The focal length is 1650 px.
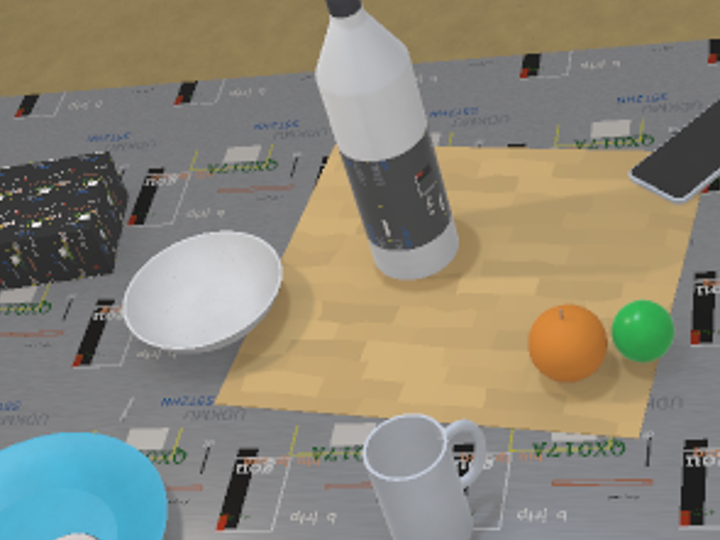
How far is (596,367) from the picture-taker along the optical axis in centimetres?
147.3

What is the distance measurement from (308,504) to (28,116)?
2.501 feet

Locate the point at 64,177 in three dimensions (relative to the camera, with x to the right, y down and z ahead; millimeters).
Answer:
(-316, -99, 1798)

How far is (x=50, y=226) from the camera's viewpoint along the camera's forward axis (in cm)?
174.2

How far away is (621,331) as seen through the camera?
146.5 centimetres

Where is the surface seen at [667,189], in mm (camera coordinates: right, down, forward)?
(306, -80, 1641)

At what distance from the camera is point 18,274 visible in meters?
1.773

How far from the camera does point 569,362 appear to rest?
1455 mm

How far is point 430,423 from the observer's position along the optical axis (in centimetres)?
135.8

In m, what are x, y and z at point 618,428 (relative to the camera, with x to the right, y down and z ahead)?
(0.228, 0.140, 1.444)

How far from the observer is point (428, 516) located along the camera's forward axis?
1348 mm

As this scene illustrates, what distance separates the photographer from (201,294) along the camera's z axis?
1701 mm

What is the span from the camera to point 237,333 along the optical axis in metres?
1.595

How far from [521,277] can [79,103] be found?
2.188 feet
